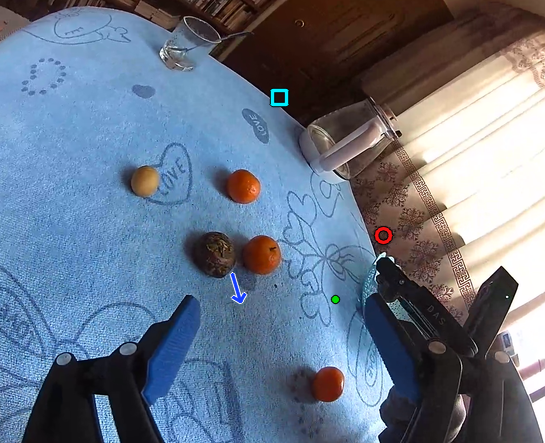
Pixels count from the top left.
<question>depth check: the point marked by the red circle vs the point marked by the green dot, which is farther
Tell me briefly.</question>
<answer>The point marked by the red circle is further.</answer>
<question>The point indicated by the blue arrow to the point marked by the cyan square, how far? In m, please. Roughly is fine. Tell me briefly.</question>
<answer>Around 2.03m, point to point.</answer>
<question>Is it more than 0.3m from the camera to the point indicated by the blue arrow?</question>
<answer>No.</answer>
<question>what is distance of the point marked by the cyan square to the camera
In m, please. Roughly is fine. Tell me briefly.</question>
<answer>1.92m, roughly.</answer>
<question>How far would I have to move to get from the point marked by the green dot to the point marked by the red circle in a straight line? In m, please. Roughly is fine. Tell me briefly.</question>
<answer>approx 0.86m</answer>
